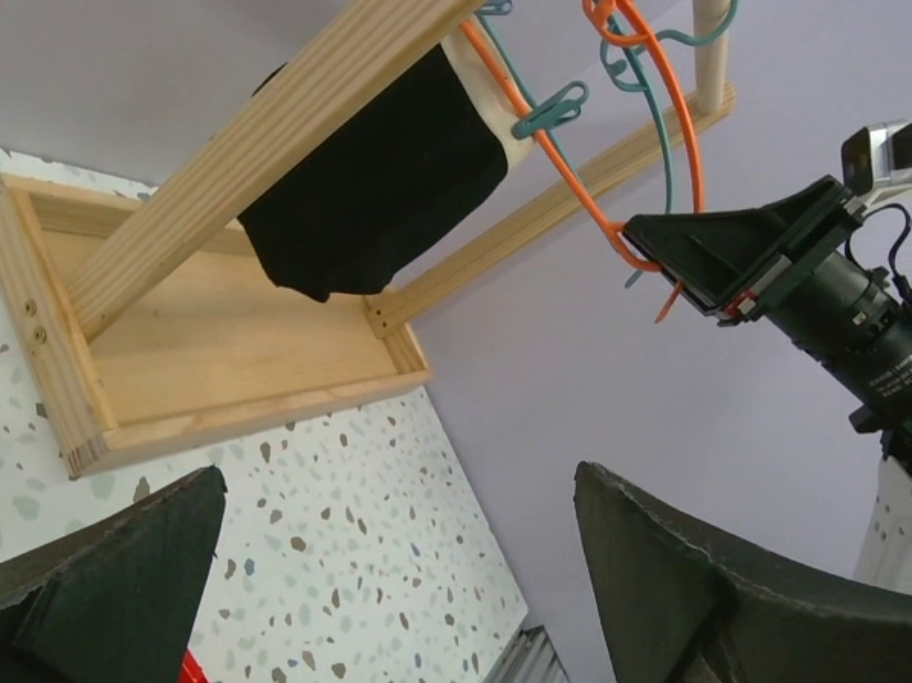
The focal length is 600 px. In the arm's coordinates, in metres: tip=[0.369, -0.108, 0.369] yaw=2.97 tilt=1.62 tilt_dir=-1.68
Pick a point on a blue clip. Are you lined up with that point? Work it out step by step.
Blue clip: pixel (561, 107)
Going straight down, the gripper lands: left of the picture
Error right in the picture: about 0.086 m
Error up in the picture: about 0.335 m
Picture right, in the arm's axes = (cos(yaw), sin(yaw)) = (cos(2.97), sin(2.97)) = (-0.985, 0.171)
Picture up, in the arm's axes = (-sin(yaw), cos(yaw)) = (-0.171, -0.985)
Move = error right * picture right + error up * picture up = 0.086 * (-0.985, 0.171) + 0.335 * (-0.171, -0.985) = (-0.142, -0.315) m
Target = tip + move = (0.369, -0.108) + (-0.142, -0.315) = (0.227, -0.423) m
Length of the move = sqrt((-0.142)^2 + (-0.315)^2) = 0.346 m
Lined up (within 0.02 m)? 0.346 >= 0.02, so no
